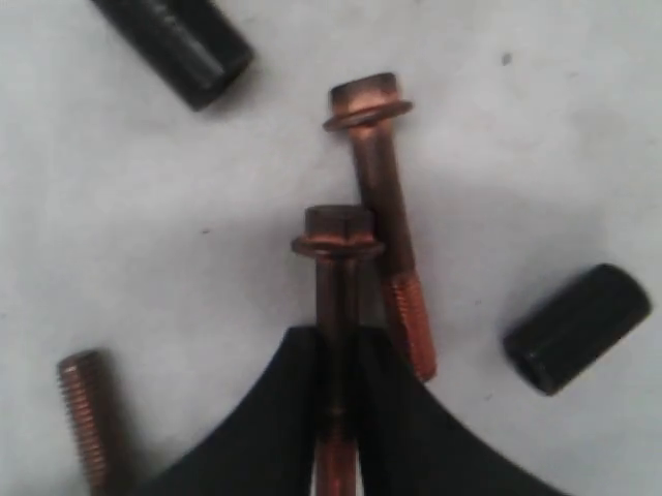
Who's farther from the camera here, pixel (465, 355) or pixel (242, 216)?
pixel (465, 355)
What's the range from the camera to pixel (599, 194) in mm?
160 mm
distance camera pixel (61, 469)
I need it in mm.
127 mm
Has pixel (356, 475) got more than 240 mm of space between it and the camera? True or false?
false
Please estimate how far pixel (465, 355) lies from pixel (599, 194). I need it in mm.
65 mm
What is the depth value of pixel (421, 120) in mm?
143 mm
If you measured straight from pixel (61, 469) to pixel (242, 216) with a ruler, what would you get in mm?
76 mm
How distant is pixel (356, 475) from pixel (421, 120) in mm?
93 mm
